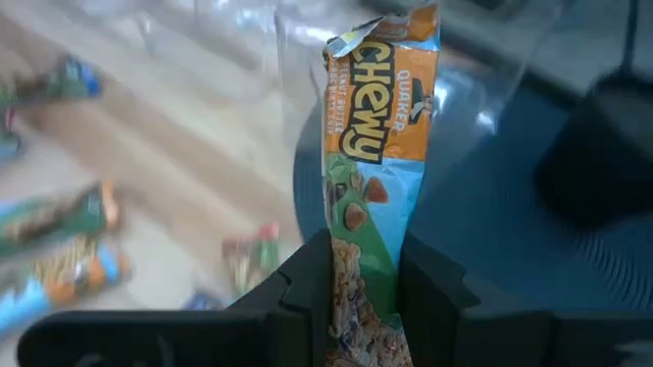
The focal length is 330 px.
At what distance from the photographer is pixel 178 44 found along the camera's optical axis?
0.36m

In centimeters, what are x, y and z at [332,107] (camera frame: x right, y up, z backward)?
(0.1, 2.1, -8.7)

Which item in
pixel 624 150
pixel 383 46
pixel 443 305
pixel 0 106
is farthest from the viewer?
pixel 0 106

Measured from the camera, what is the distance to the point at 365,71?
8.4 centimetres

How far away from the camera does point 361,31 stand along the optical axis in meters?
0.09

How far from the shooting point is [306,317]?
0.195ft

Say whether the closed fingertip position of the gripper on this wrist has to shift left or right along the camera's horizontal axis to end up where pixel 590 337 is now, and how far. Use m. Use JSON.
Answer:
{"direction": "right", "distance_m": 0.017}

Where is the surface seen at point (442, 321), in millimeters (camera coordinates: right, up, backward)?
(22, -26, -63)

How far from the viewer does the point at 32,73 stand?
1.008ft

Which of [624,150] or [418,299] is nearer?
[418,299]

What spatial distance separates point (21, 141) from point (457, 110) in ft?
1.32

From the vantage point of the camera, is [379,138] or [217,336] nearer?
[217,336]

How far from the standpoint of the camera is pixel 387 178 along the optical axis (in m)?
0.09

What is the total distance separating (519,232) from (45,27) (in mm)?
512

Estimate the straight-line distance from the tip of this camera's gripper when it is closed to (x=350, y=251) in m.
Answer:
0.02

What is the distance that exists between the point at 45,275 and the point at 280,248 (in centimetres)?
14.5

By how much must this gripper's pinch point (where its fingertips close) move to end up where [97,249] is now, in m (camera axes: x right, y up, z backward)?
(-0.162, -0.023, -0.107)

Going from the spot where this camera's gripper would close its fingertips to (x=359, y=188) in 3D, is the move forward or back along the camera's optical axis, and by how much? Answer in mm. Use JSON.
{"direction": "back", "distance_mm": 23}

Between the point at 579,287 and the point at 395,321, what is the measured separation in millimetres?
261

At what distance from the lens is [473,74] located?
410 mm

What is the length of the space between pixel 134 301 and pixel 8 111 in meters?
0.20

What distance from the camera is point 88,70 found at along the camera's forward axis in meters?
0.31

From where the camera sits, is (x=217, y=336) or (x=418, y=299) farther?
(x=418, y=299)

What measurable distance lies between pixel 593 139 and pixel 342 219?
27.4 cm

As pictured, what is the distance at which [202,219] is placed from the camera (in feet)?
0.83

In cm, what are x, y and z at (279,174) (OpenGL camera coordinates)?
(-4.2, 1.0, -28.6)

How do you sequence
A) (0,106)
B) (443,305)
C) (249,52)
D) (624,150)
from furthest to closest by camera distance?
(249,52) → (0,106) → (624,150) → (443,305)
